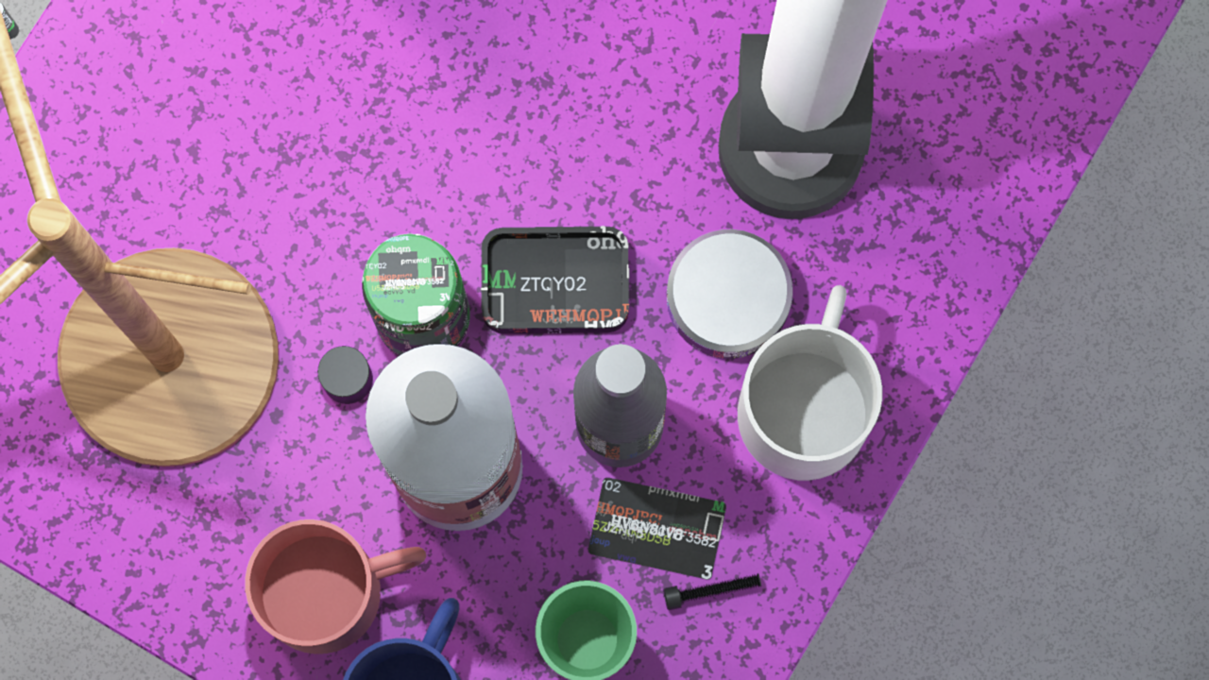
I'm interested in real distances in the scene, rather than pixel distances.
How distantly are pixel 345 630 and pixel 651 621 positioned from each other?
215 millimetres

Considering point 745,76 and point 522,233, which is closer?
point 745,76

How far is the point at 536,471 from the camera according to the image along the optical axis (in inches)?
80.43

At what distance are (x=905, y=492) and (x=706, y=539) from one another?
28.43 inches

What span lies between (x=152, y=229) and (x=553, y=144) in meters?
0.284

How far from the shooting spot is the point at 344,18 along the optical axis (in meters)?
2.099

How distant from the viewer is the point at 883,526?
2721 millimetres

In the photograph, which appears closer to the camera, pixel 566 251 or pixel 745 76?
pixel 745 76

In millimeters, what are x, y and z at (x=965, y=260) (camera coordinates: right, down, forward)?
(249, -55, 2067)

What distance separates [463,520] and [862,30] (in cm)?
49.5

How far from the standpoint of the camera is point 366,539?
2.035 meters

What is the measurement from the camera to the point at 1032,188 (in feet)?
6.811

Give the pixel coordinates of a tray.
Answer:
[554, 280]

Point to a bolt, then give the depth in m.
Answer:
(708, 590), 2.017 m

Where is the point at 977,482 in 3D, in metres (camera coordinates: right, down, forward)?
(0.339, 0.129, 2.728)

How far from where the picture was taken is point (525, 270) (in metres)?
2.064

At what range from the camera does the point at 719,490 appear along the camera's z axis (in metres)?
2.040

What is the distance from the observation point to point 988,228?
2071 mm
